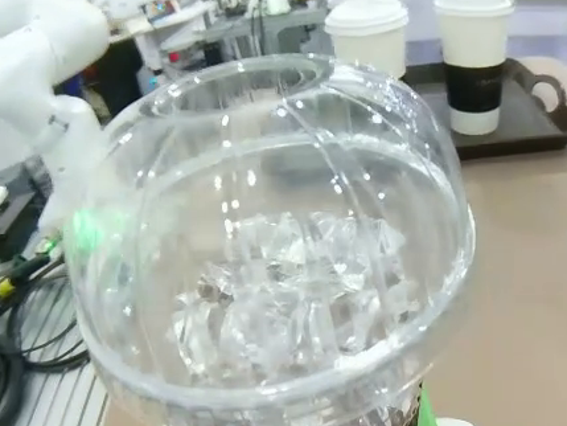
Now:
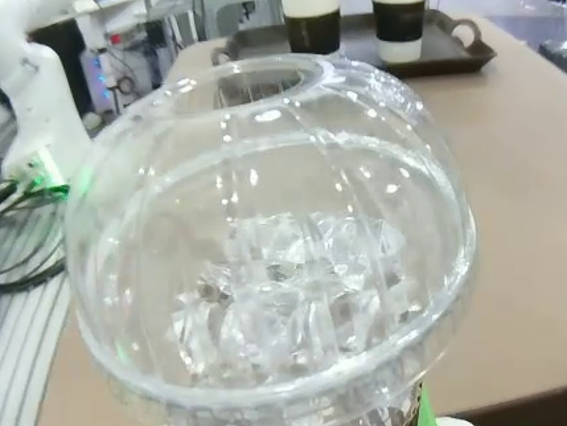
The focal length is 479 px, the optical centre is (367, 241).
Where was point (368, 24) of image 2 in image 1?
[435, 77]
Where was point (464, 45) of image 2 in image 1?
[547, 109]
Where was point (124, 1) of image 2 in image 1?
[180, 22]
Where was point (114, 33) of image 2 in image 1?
[172, 51]
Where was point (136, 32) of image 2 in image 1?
[195, 50]
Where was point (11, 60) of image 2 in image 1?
[37, 118]
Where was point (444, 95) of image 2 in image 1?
[527, 186]
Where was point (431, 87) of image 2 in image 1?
[511, 173]
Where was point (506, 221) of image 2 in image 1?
out of view
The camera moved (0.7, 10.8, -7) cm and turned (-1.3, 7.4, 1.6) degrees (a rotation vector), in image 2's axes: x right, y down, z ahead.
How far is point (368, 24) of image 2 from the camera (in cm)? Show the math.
Same point in image 1: (435, 77)
Lens distortion: too large to triangulate
Depth by eye ≈ 80.5 cm
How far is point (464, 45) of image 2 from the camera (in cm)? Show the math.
Same point in image 1: (547, 109)
Lens distortion: too large to triangulate
Depth by eye ≈ 70.7 cm
